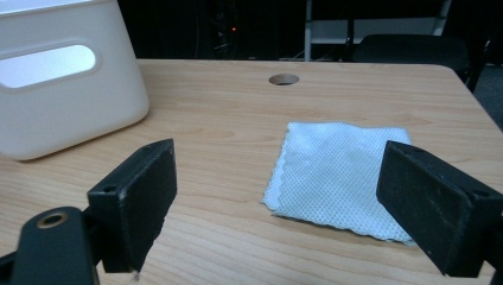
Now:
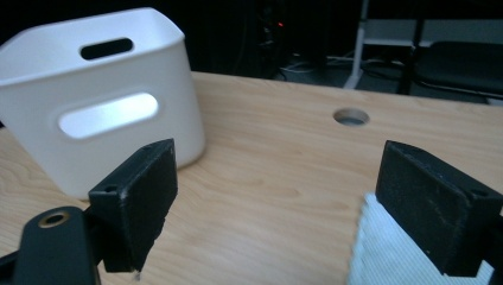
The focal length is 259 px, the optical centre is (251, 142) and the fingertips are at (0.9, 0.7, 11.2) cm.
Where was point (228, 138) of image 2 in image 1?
[173, 103]
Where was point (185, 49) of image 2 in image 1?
[119, 7]
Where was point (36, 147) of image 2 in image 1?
out of view
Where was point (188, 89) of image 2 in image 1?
[125, 45]
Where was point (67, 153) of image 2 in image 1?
[1, 105]
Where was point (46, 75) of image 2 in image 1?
out of view
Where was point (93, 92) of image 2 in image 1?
[28, 39]
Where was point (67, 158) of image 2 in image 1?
[1, 110]
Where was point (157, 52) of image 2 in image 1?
[91, 4]
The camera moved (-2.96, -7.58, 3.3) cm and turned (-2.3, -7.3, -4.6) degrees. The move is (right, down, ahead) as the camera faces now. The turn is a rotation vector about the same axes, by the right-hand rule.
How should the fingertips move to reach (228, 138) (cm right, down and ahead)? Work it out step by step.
Same point in image 1: (173, 103)
Lens distortion: small
Without the rotation = (173, 103) rotated by (2.3, 7.3, 4.6) degrees = (211, 89)
Shift in y = 89 - 138 = -49 px
Pixels from centre = 89 - 142 = -53 px
Depth = (focal length * move down - pixels from centre * move ahead) / shift = (259 * (-7.58) - (-53) * 3.3) / (-49) = (-1963.22 - (-174.9)) / (-49) = -1788.32 / (-49) = 36.5 cm
Right of the camera = (x - centre x) * depth / focal length = (228 - 251) * 36.5 / 259 = -3.2 cm
Down from the camera = (y - centre y) * depth / focal length = (138 - 142) * 36.5 / 259 = -0.6 cm
From the fingertips = (right, down, depth) - fingertips = (-3.2, -0.6, 36.5) - (0.9, 0.7, 11.2) = (-4.1, -1.3, 25.3) cm
Between the fingers? no
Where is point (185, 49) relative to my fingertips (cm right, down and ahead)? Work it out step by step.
Same point in image 1: (119, 7)
Lens distortion: small
Without the rotation = (119, 7) rotated by (2.3, 7.3, 4.6) degrees = (167, -8)
Shift in y = -8 - 49 = -57 px
Pixels from centre = -8 - 142 = -150 px
Depth = (focal length * move down - pixels from centre * move ahead) / shift = (259 * (-7.58) - (-150) * 3.3) / (-57) = (-1963.22 - (-495)) / (-57) = -1468.22 / (-57) = 25.8 cm
Right of the camera = (x - centre x) * depth / focal length = (185 - 251) * 25.8 / 259 = -6.6 cm
Down from the camera = (y - centre y) * depth / focal length = (49 - 142) * 25.8 / 259 = -9.3 cm
From the fingertips = (right, down, depth) - fingertips = (-6.6, -9.3, 25.8) - (0.9, 0.7, 11.2) = (-7.5, -10.0, 14.6) cm
Between the fingers? no
